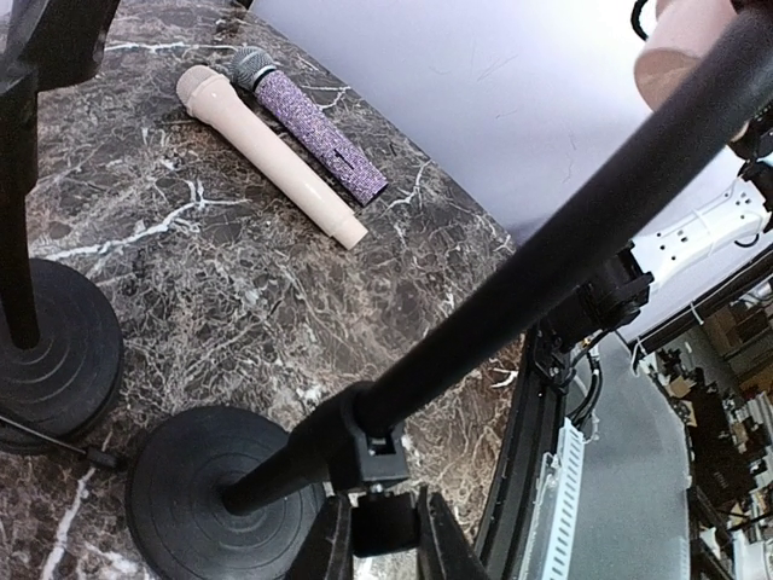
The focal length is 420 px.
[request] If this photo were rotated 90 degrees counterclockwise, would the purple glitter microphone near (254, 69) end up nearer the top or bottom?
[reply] bottom
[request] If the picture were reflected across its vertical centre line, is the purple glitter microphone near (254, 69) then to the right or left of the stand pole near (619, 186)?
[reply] right
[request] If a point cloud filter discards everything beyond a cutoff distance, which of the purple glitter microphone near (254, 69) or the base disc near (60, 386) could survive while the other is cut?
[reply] the base disc
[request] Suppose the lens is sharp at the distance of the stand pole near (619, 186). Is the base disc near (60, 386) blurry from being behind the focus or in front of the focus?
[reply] behind the focus
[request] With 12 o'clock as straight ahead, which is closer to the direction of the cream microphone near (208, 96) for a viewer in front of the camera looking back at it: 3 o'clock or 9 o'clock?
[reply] 3 o'clock
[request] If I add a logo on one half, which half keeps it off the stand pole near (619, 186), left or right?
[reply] left
